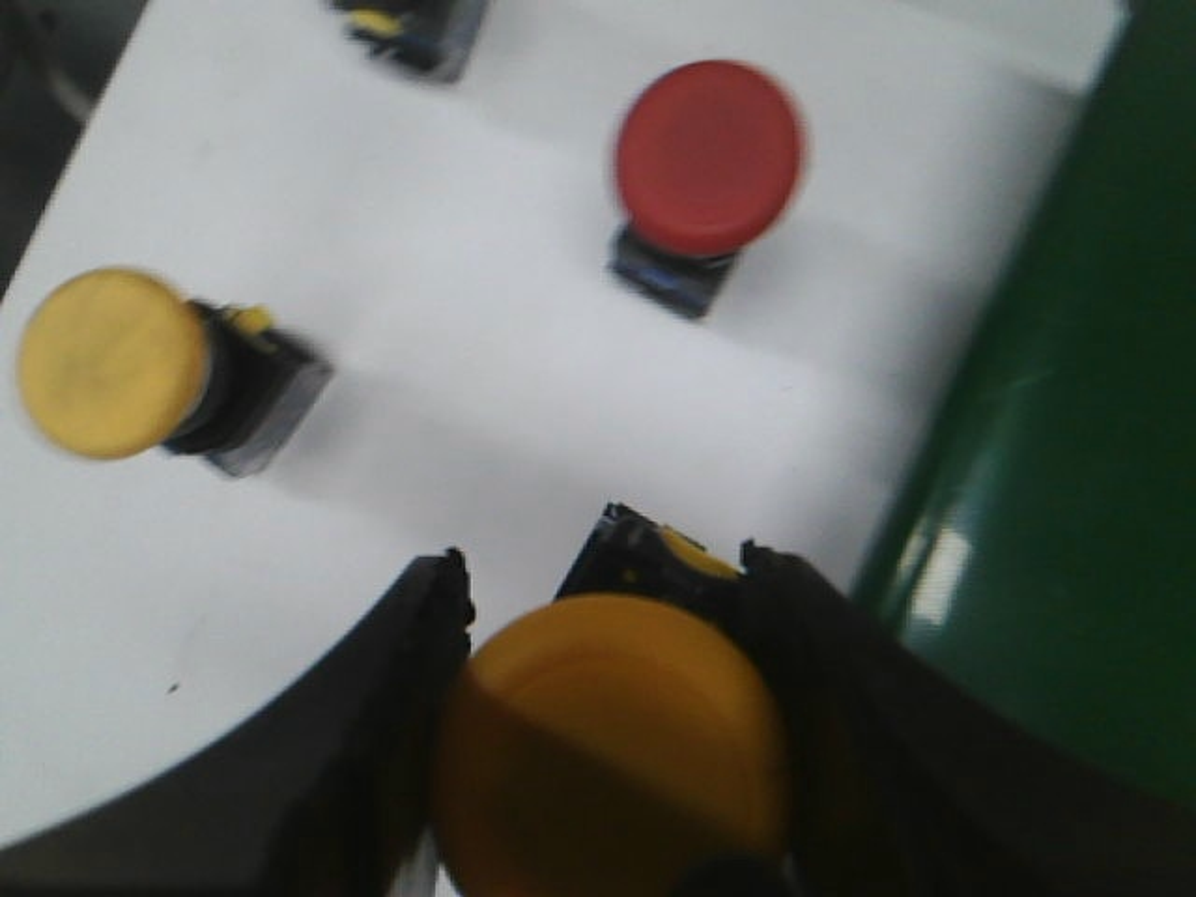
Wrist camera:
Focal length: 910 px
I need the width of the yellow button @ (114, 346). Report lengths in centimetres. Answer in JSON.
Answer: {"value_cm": 3.8}
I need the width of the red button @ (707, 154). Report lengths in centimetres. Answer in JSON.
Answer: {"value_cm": 3.6}
